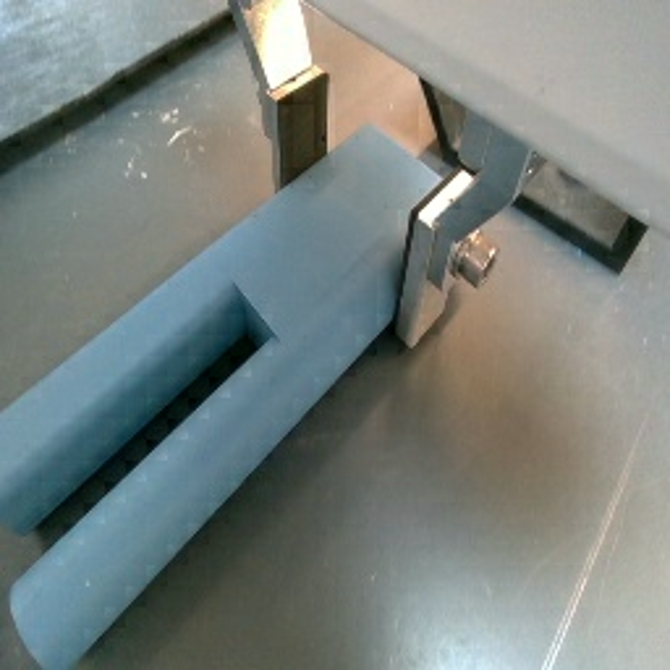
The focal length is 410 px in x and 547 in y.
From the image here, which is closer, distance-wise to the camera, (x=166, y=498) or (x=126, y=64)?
(x=166, y=498)

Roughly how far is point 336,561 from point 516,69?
93 mm

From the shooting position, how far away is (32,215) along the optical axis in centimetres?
17.4

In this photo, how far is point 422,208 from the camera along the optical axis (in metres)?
0.11

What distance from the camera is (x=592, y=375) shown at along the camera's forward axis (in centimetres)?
13.3

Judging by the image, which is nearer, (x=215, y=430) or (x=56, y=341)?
(x=215, y=430)

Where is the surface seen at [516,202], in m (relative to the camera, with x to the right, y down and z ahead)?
(0.079, -0.042, 0.169)

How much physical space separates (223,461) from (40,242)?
0.389 feet

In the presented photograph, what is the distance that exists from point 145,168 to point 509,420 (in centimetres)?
17.1

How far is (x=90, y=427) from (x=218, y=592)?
0.168ft

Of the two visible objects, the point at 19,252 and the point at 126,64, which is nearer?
the point at 19,252

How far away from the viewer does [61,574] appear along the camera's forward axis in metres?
0.10

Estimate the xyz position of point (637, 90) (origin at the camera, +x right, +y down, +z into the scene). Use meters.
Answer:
(0.040, -0.024, 0.052)

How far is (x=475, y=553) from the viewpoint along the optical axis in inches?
4.30

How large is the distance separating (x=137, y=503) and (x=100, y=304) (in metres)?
0.07

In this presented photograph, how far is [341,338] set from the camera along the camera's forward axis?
12.8cm

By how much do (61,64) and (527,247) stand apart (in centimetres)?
22.1

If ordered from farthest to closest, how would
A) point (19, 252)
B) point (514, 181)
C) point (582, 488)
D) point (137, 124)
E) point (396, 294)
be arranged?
point (137, 124)
point (19, 252)
point (396, 294)
point (582, 488)
point (514, 181)

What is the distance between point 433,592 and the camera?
10.5 cm

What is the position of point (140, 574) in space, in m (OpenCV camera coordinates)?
(-0.047, 0.045, 0.103)

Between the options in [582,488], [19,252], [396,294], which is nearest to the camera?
[582,488]

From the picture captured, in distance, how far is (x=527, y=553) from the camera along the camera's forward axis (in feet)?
0.36

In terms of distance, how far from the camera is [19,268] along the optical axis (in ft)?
0.53
